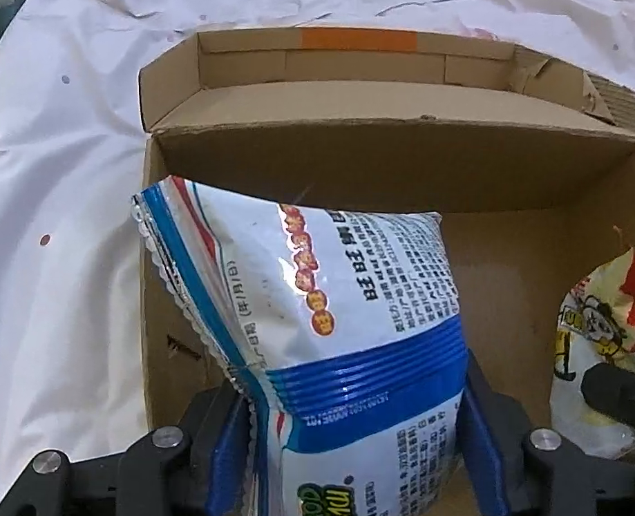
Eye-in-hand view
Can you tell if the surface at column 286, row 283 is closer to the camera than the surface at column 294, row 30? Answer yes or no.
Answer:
Yes.
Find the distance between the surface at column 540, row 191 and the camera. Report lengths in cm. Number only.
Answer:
26.0
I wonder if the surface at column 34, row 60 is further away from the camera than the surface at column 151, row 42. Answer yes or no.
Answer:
No.
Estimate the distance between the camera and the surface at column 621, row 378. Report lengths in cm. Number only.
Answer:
12.3
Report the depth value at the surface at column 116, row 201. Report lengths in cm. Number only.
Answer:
31.5
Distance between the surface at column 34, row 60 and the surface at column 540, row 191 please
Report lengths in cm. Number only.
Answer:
46.4
